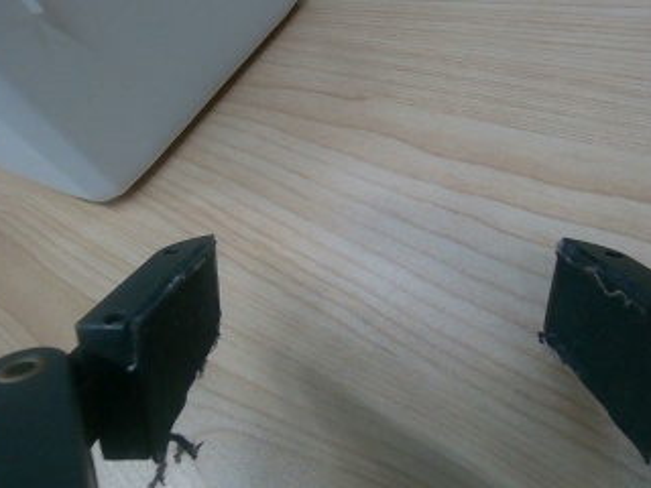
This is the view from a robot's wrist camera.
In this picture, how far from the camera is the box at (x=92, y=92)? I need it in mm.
153
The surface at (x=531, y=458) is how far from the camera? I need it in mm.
92
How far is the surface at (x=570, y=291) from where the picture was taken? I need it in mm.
82
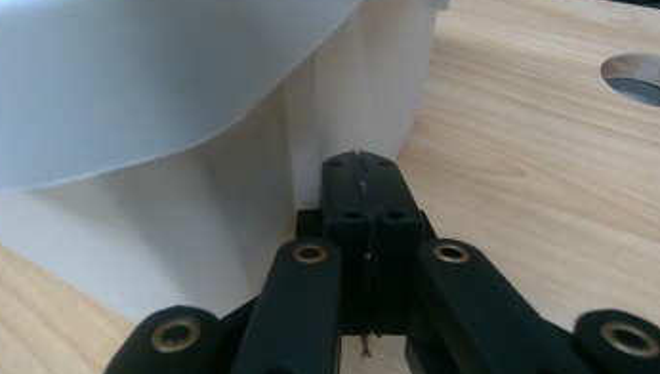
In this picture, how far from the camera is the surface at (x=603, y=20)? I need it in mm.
272
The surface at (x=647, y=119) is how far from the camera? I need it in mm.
209
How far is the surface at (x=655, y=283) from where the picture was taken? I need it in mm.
154
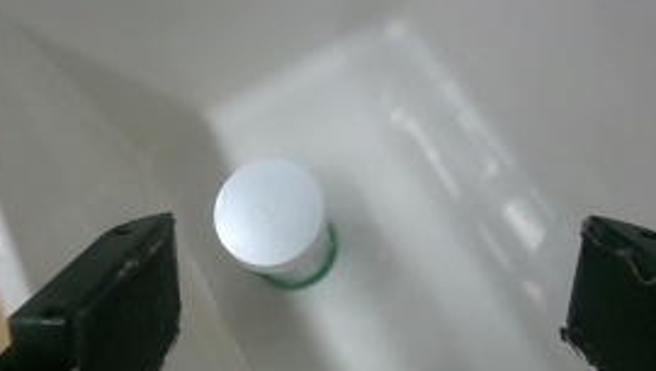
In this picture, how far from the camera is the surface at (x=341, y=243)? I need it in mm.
246
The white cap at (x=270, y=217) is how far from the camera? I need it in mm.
200
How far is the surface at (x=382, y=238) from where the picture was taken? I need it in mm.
245
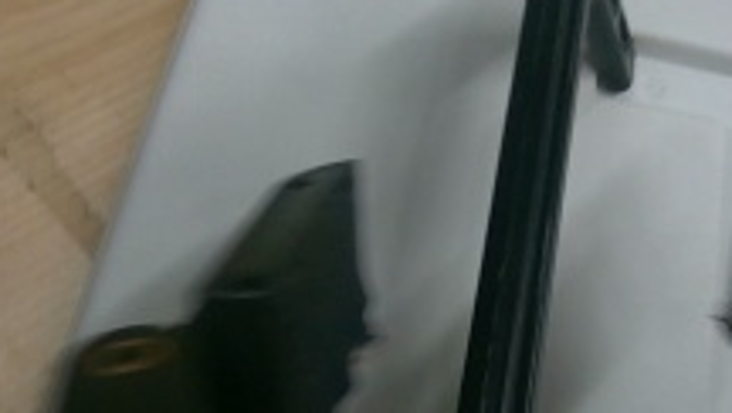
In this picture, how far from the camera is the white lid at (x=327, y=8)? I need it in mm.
162
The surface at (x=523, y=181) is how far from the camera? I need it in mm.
97
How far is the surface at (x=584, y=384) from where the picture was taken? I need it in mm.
132
